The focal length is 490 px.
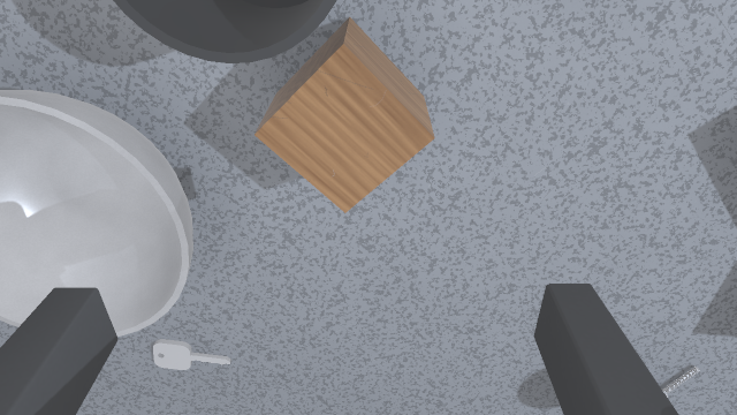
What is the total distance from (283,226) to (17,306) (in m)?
0.13

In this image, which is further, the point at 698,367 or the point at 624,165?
the point at 698,367

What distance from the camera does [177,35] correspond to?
0.461 feet

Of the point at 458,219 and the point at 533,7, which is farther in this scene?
the point at 458,219

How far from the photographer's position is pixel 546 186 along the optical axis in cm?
24.9

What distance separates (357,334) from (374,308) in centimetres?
2.5

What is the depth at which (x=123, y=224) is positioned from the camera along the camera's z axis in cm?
25.9

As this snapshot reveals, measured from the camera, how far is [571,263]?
0.27m

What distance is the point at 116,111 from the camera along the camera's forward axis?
0.757 ft

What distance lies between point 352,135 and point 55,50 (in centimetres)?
14.3

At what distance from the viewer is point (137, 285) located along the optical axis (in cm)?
25.2

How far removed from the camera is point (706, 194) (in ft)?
0.82

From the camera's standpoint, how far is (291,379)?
0.33 m

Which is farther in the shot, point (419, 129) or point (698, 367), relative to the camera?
point (698, 367)

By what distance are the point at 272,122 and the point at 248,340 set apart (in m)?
0.18

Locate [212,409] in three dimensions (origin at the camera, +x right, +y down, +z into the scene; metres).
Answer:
(-0.110, 0.143, 0.346)

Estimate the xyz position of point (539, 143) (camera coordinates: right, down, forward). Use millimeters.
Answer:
(83, -31, 237)
